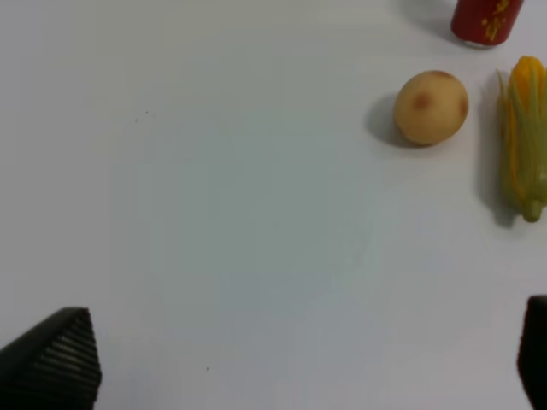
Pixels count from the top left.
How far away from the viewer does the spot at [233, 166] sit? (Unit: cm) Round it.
47 centimeters or so.
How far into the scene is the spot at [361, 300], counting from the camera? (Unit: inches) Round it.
Maybe 15 inches.
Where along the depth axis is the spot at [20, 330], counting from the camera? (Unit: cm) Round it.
Maybe 37 centimeters.
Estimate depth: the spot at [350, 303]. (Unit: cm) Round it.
Around 38 centimeters.
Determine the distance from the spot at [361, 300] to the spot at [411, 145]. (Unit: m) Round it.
Somewhere around 0.17 meters.
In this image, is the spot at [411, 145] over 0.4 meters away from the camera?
yes
